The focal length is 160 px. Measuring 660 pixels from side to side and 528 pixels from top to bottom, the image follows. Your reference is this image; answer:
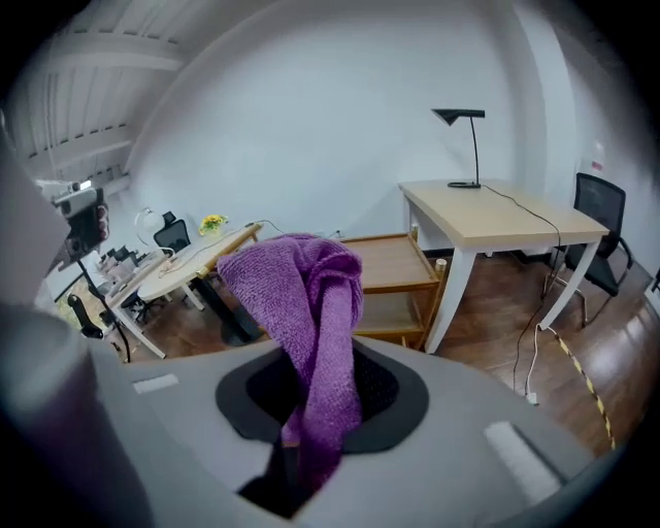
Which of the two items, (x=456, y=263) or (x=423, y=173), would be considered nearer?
(x=456, y=263)

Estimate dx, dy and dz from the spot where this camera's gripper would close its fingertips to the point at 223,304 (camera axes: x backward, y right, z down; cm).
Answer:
(-77.8, -70.9, 25.8)

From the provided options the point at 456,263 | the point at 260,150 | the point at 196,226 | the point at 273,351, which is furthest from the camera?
the point at 196,226

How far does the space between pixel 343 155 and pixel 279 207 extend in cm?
76.3

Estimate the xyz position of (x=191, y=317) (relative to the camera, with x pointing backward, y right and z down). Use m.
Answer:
(-1.373, -1.627, 0.689)

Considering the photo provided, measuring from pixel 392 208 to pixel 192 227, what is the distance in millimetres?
2744

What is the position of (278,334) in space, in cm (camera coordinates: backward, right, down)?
(-7.8, -2.9, 4.2)

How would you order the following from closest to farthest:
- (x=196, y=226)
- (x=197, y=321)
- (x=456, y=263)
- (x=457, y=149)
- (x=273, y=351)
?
(x=273, y=351)
(x=456, y=263)
(x=457, y=149)
(x=197, y=321)
(x=196, y=226)

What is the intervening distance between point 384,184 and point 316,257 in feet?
4.030

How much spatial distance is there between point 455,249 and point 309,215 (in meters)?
1.216

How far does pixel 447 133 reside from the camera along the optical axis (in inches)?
30.14

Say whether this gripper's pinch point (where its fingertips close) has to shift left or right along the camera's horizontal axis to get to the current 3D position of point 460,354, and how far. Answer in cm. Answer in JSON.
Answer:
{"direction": "right", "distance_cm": 75.7}

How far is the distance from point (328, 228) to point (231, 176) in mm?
1167

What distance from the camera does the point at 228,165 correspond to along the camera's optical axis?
4.183 ft

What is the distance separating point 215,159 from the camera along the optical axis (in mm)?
1256

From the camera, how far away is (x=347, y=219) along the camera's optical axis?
4.385ft

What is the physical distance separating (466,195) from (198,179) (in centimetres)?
252.4

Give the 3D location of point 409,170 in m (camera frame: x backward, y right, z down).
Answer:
(-0.995, 0.592, -0.656)

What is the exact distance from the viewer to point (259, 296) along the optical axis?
79 millimetres

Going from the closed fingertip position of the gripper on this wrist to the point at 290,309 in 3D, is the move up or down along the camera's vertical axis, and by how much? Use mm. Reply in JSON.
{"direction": "up", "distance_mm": 23}

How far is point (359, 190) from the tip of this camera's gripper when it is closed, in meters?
1.249

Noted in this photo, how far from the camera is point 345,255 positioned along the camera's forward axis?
0.330 ft

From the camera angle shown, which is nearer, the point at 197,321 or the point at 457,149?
the point at 457,149

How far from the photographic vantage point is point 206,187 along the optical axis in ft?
4.827

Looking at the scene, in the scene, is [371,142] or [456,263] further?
[371,142]

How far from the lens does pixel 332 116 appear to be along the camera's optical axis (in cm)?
90.6

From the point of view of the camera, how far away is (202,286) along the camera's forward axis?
0.776 m
